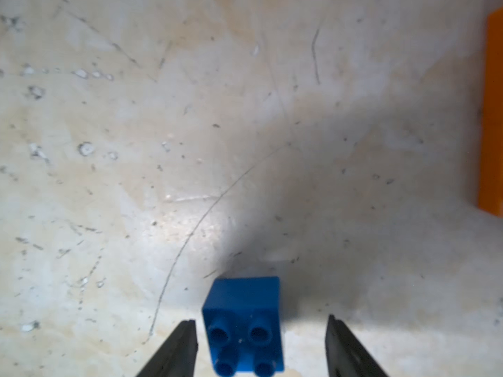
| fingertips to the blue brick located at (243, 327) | 1.1 centimetres |
